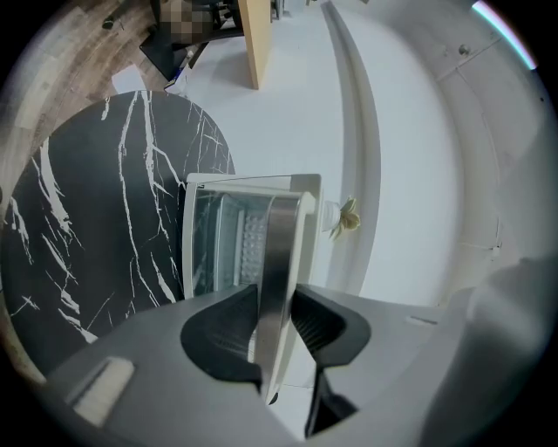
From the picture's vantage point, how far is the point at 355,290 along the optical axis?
70.2 centimetres

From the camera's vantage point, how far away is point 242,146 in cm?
70.0

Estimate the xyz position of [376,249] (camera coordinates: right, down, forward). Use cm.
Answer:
(57.0, 15.7, 63.5)

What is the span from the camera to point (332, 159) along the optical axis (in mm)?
733

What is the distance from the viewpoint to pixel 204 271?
8.79 inches

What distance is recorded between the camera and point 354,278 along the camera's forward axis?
736 millimetres

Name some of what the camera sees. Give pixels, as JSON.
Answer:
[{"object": "glass door", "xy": [213, 249]}, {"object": "metal handle", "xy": [276, 252]}]

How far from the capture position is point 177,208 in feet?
0.717

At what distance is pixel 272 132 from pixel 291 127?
0.410ft

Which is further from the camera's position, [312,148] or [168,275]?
[312,148]

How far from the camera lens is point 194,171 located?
26.1 centimetres

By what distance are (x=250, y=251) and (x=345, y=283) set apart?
761 mm

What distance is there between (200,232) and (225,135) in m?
0.736

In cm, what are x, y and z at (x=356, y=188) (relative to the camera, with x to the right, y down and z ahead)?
(51.6, -21.6, 75.7)

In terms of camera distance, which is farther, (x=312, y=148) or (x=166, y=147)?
(x=312, y=148)

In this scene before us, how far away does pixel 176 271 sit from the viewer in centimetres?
22.1

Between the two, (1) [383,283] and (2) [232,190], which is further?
(1) [383,283]

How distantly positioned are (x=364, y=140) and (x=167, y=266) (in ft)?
3.776
